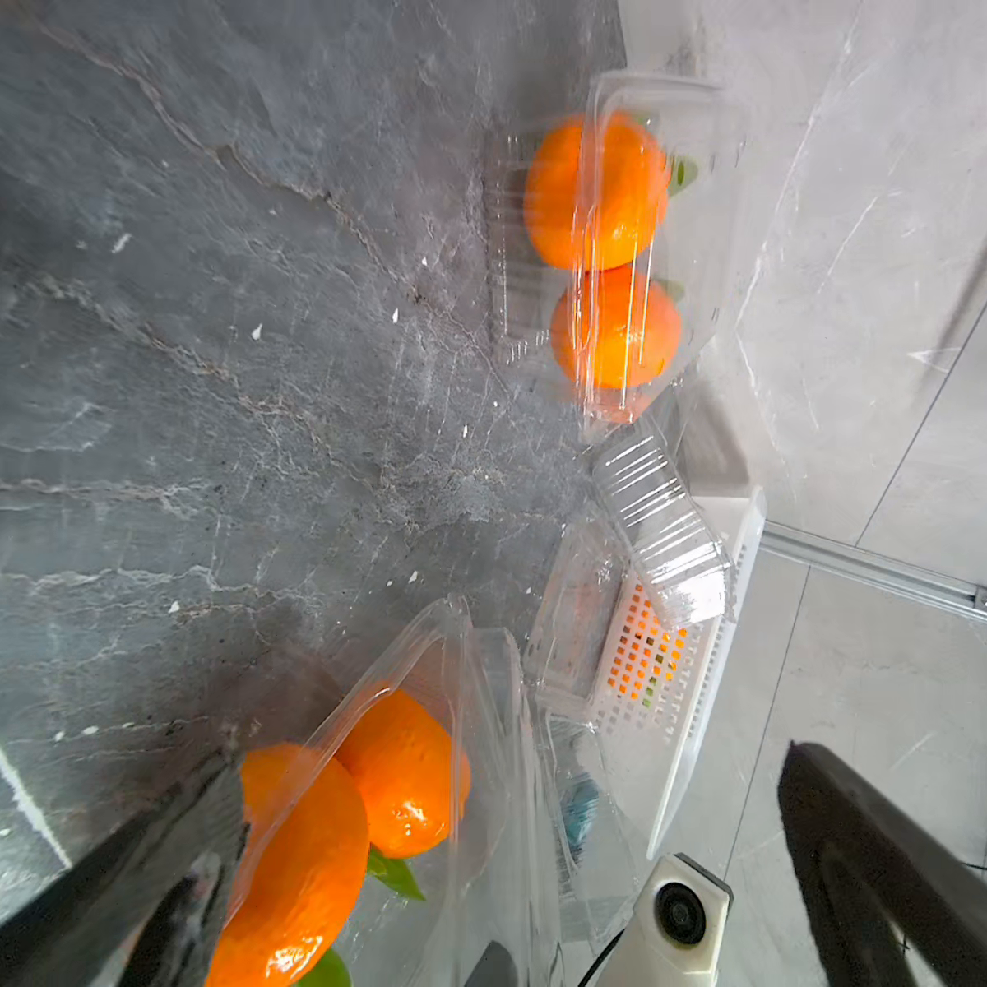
Query: Is the gripper currently to the right of the container at [594, 337], so that it must move left?
Result: no
Query: Is the gripper currently to the right of the orange at [594, 238], so that it must move left?
Result: no
Query: The orange at [594, 238]: how far in front of the fingers, along the direction the hand points? Tell me briefly.
Result: 16.4 cm forward.
Query: The orange at [594, 238] - up or down from the gripper's centerline in the wrist image? Tell me briefly.
Result: That's a move up.
Query: Up or down, going by the wrist camera, to point the end effector at the container at [594, 337]? Tell me briefly.
Result: Up, in the camera frame.
